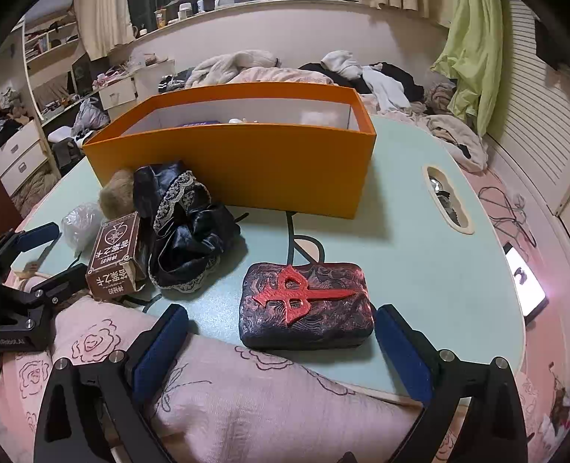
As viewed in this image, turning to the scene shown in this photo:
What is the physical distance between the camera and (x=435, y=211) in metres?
0.166

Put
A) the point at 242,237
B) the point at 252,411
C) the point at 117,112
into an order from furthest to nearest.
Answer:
the point at 117,112 > the point at 242,237 > the point at 252,411

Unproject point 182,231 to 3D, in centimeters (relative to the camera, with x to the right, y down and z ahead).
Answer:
(-5.4, -0.1, 11.2)

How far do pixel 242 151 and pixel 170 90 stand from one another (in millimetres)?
1530

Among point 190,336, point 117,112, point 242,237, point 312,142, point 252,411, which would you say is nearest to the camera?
point 252,411

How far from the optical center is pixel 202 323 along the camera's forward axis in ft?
0.352

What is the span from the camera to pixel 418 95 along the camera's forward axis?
0.854 meters

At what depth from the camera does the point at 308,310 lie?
0.090m

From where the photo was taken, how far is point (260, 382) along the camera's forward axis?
71mm

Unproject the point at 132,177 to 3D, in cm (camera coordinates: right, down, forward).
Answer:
(-11.6, -4.3, 14.3)

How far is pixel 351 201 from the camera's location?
14.4 cm

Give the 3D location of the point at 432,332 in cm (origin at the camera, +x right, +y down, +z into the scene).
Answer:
(8.3, 5.5, 9.9)

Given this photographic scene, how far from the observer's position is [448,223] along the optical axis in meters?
0.155

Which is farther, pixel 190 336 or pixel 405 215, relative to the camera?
pixel 405 215

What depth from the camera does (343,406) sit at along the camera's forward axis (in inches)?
2.51

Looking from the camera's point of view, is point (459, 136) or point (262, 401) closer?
point (262, 401)

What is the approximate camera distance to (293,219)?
6.19 inches

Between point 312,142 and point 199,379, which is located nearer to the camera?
point 199,379

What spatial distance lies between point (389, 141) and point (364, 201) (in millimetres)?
141

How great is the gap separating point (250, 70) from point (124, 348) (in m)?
0.740

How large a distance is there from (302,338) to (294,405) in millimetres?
30

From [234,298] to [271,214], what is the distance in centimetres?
6.8

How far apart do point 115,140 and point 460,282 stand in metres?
0.265
